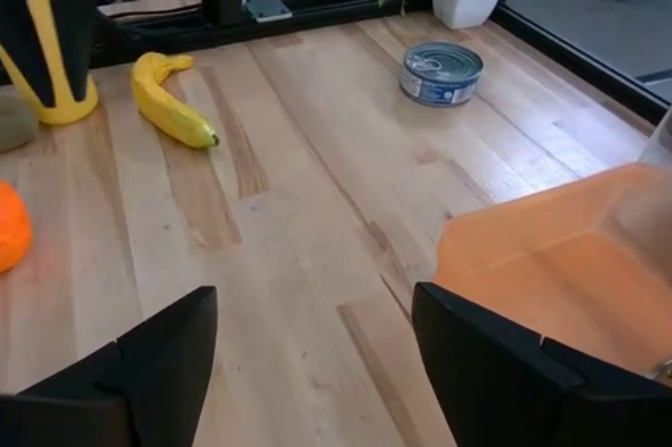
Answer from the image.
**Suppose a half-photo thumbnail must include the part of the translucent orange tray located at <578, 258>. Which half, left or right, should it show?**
right

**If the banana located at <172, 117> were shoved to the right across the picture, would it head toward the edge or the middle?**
the middle

